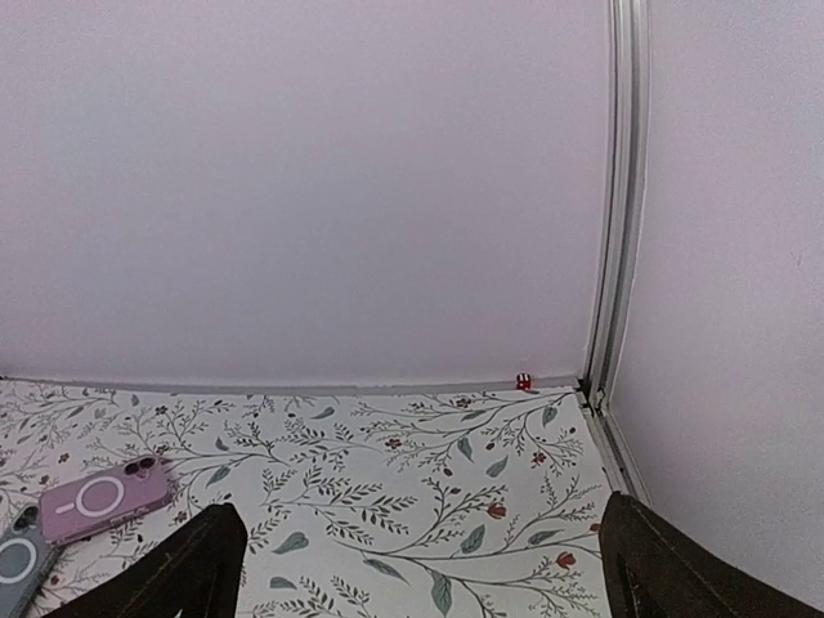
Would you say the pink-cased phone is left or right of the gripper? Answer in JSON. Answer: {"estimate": "left"}
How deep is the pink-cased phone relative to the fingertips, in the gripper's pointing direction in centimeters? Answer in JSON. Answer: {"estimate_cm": 14.4}
